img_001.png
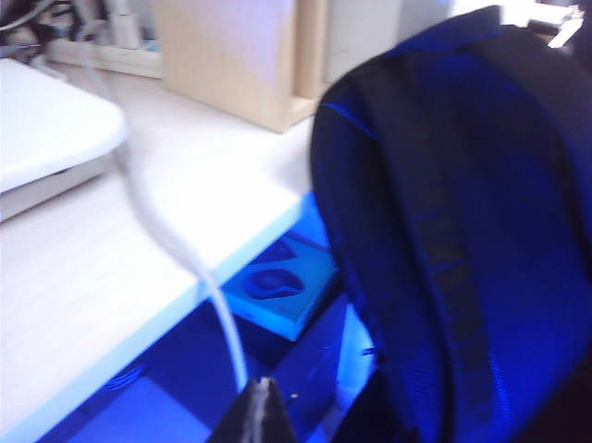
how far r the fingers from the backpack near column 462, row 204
13.9 inches
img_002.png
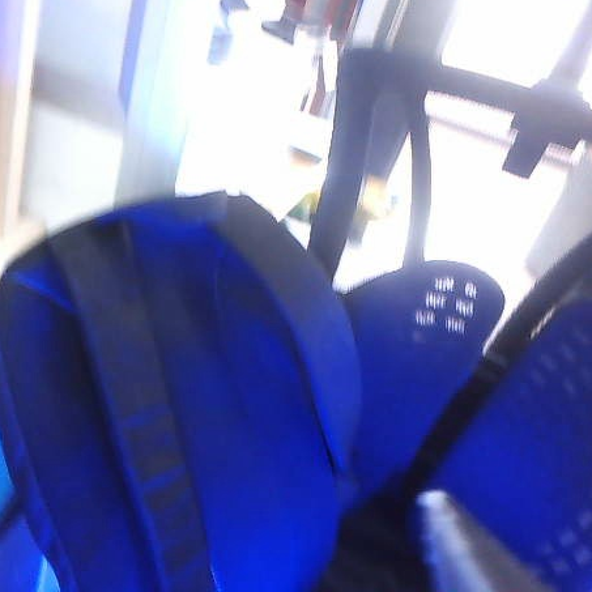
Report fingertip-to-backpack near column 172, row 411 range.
14.4 inches
